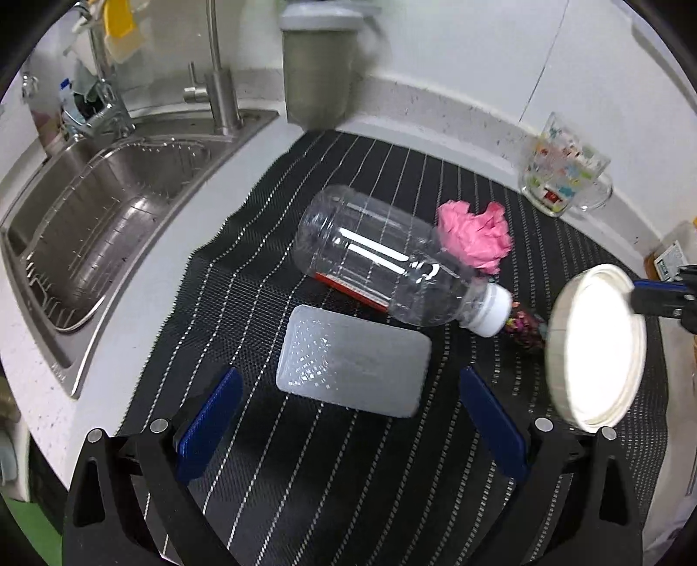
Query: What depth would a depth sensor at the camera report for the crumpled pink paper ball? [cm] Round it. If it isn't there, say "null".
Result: about 17 centimetres
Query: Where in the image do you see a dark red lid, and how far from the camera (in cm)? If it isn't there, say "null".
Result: null
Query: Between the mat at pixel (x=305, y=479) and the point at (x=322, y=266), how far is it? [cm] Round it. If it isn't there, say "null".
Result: about 12 centimetres
